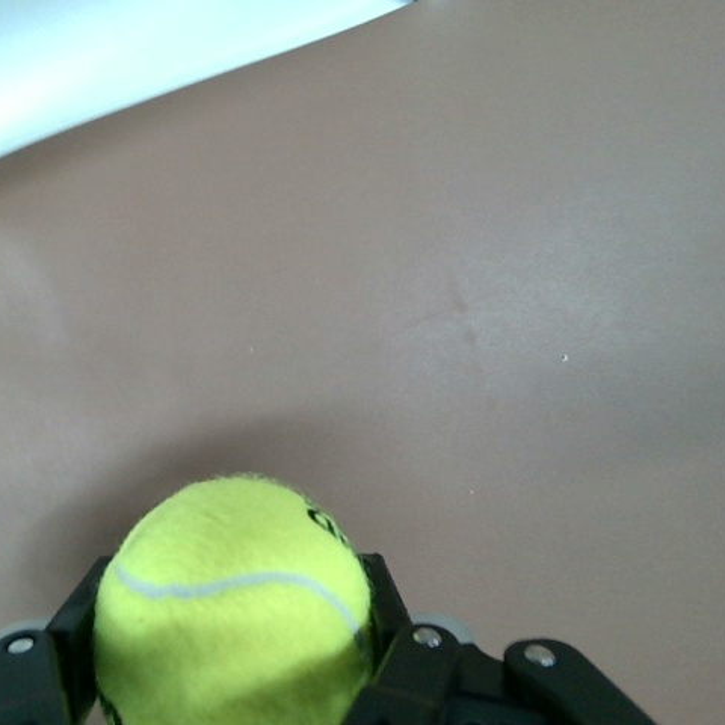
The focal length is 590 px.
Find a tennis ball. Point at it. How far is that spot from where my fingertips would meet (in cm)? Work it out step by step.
Where the fingertips would meet: at (240, 577), depth ≈ 16.4 cm
Tennis ball: at (233, 607), depth ≈ 10.7 cm
Ahead = object depth - fingertip depth = 10.7 - 16.4 = -5.7 cm
Right of the fingertips ≈ 0.3 cm
Down from the fingertips ≈ -1.5 cm
Distance = √(ahead² + right² + down²) = √((-5.7)² + 0.3² + (-1.5)²) = 5.9 cm
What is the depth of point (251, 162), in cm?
41.2
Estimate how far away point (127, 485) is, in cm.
41.3
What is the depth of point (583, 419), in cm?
37.6
